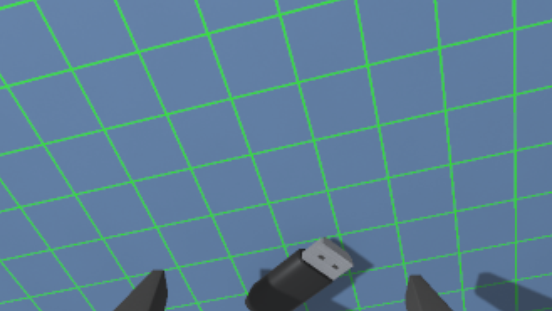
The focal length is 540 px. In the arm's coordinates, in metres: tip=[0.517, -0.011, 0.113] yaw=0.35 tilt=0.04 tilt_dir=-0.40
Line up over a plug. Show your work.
Plug: at (297, 279)
Where the gripper would land: (285, 231)
Error right in the image ≈ 0.004 m
Error up in the image ≈ -0.013 m
Image right, in the arm's axes = (cos(yaw), sin(yaw)) = (cos(0.35), sin(0.35)) = (0.939, 0.343)
Image up, in the arm's axes = (-sin(yaw), cos(yaw)) = (-0.343, 0.939)
Move = error right · image right + error up · image up = 0.004 · (0.939, 0.343) + (-0.013) · (-0.343, 0.939) = (0.008, -0.011) m
Goal = tip + move = (0.517, -0.011) + (0.008, -0.011) = (0.525, -0.022) m
Distance to move = √(0.008² + (-0.011)²) = 0.014 m
Lined up already (within 0.02 m)? 0.014 < 0.02, so yes
